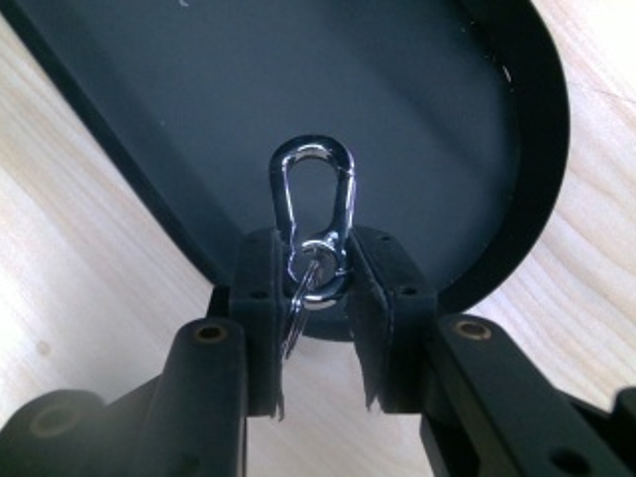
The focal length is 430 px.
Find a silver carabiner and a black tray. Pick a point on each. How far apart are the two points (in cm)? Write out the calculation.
Silver carabiner: pixel (318, 148), depth ≈ 11.3 cm
Black tray: pixel (195, 80), depth ≈ 18.1 cm
Offset in the image plane ≈ 6.2 cm
Depth offset = 18.1 − 11.3 = 6.8 cm
Distance = √(offset in the image plane² + depth offset²) = √(6.2² + 6.8²) = 9.2 cm
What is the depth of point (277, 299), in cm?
7.8
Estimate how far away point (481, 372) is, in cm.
6.1
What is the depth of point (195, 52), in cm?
18.0
